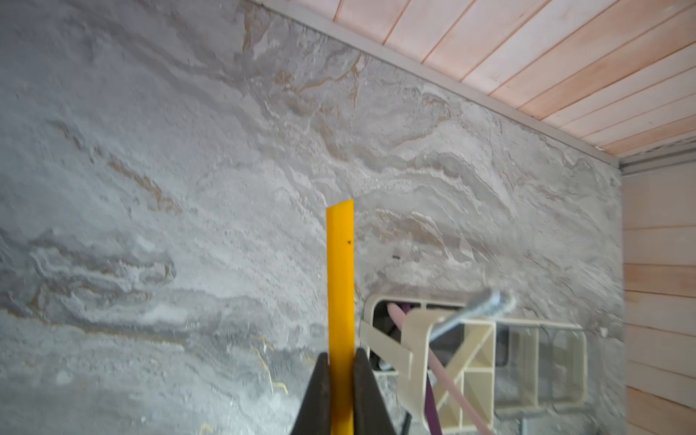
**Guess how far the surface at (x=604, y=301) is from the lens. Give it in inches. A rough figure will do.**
It's 18 inches away.

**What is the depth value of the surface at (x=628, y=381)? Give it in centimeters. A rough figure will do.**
Depth: 46 centimeters.

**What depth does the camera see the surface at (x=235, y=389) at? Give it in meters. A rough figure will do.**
The camera is 0.24 meters from the surface at (x=235, y=389).

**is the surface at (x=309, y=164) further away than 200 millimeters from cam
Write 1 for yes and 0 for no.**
1

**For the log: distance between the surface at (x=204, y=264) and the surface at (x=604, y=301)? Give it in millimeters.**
Around 670 millimeters, point to point.

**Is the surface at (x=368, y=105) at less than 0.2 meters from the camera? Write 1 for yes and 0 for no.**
0

